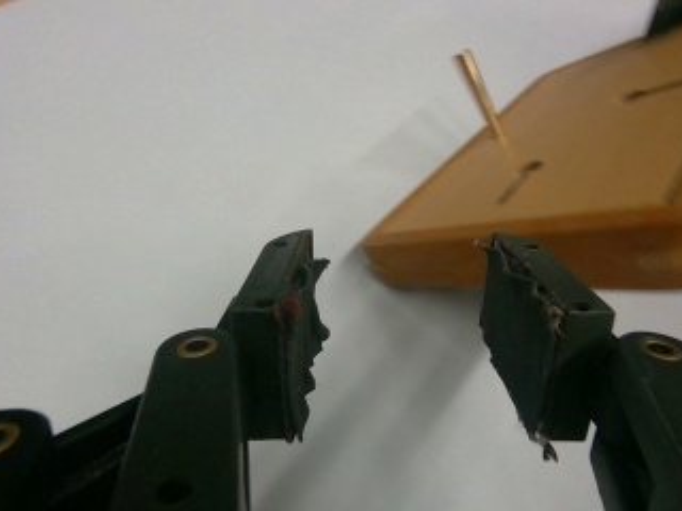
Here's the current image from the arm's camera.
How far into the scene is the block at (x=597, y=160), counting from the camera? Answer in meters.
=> 0.137 meters
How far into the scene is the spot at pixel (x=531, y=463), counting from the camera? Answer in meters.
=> 0.155 meters
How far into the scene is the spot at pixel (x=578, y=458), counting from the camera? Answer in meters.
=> 0.156 meters
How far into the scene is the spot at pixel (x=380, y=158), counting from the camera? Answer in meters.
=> 0.232 meters
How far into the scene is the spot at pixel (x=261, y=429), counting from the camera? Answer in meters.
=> 0.080 meters
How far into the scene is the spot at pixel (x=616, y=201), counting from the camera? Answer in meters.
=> 0.113 meters
